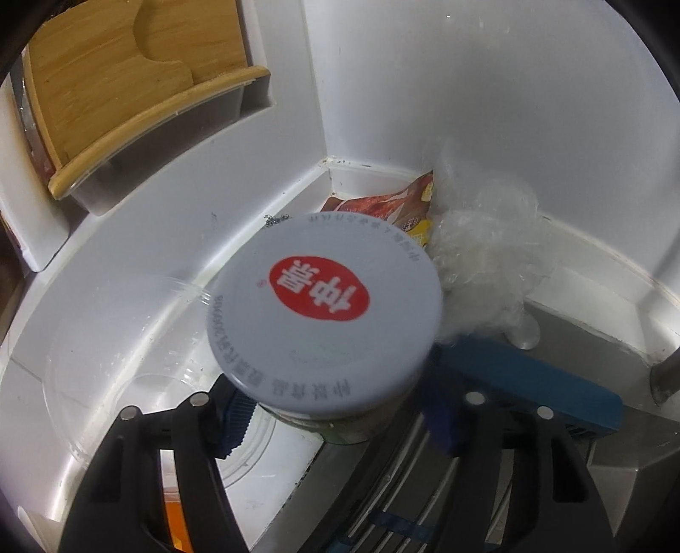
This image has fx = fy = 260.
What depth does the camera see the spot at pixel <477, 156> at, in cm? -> 19.2cm.
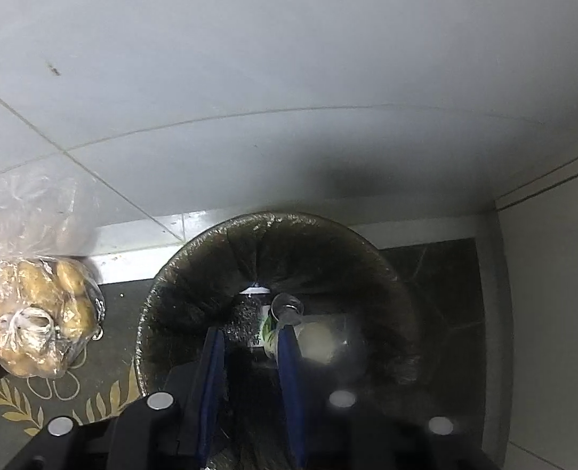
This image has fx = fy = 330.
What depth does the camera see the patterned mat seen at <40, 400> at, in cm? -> 48.3cm.
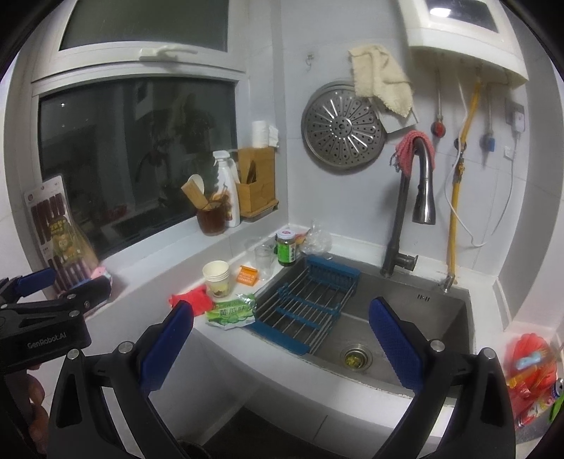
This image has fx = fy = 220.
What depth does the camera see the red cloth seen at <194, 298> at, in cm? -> 55.8cm.
